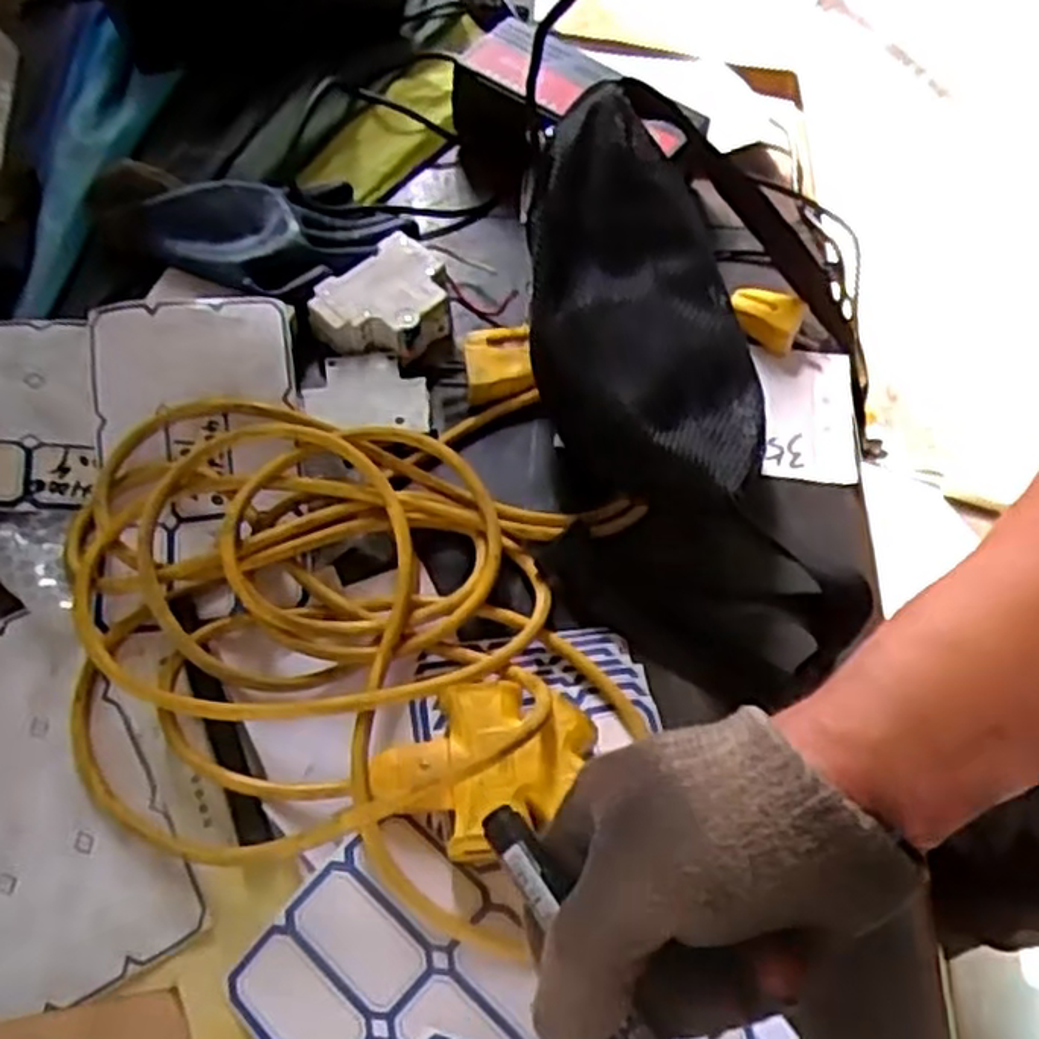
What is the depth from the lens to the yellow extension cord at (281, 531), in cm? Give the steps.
Edge pixels: (66, 554), (648, 730)
Physical span across the view: about 31.1 cm
Span in the image = sqrt((648 - 66)^2 + (730 - 554)^2) = 608 px
Focal length: about 1000 px
Depth = focal length * physical span / span in the image = 1000 * 31.1 / 608 = 51.2 cm
